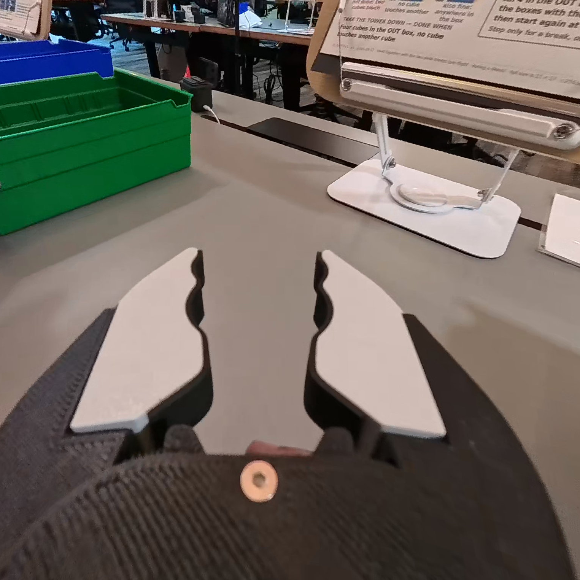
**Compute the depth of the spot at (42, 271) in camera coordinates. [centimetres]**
28.3 centimetres.

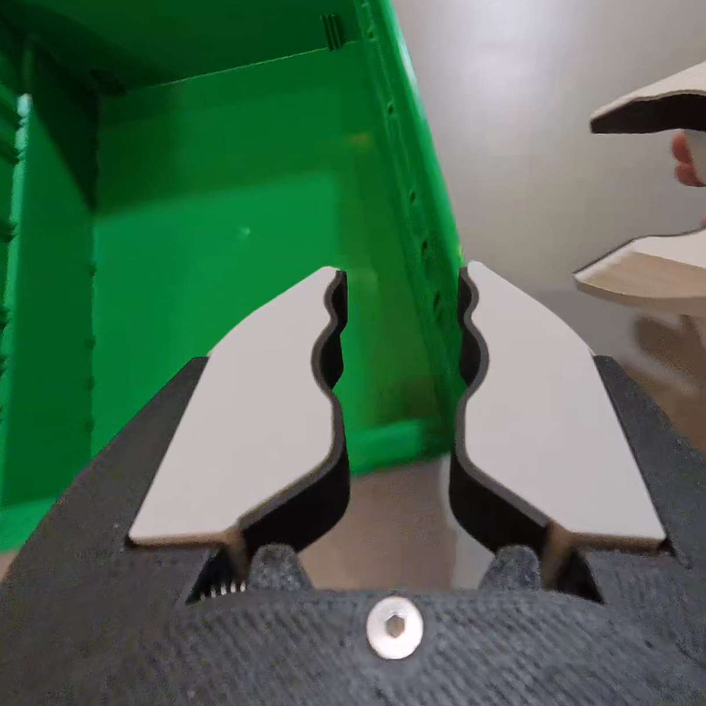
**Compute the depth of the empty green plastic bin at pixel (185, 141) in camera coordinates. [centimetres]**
30.5 centimetres.

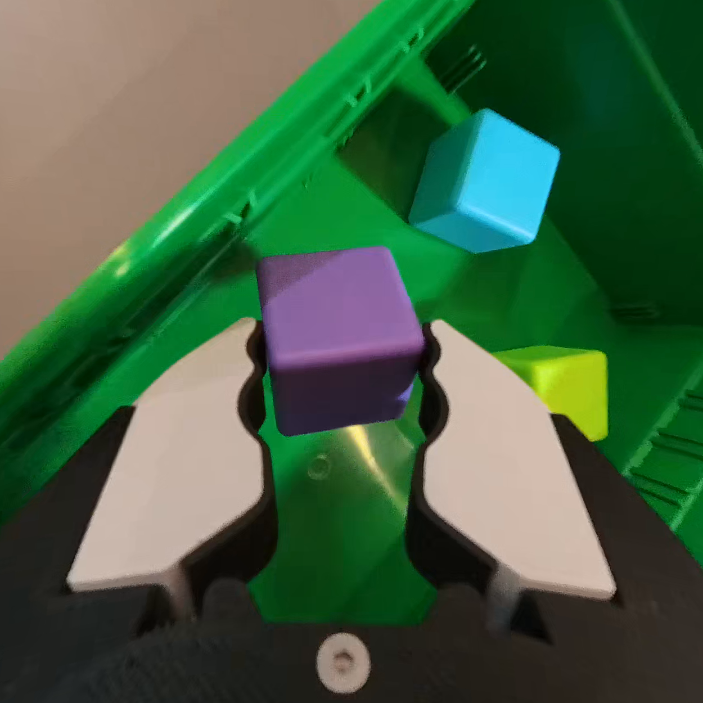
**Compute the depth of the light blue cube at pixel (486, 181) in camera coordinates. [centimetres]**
17.7 centimetres.

